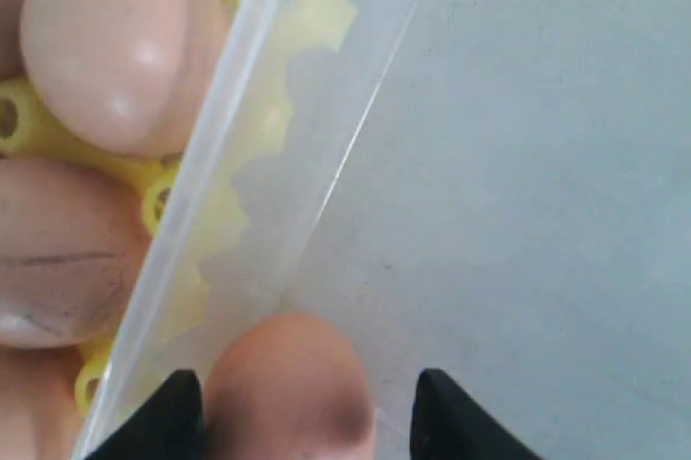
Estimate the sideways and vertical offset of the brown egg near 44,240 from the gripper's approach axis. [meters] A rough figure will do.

left by 0.05 m, up by 0.04 m

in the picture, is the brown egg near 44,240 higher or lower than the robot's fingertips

higher

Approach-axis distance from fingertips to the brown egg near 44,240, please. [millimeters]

roughly 7 mm

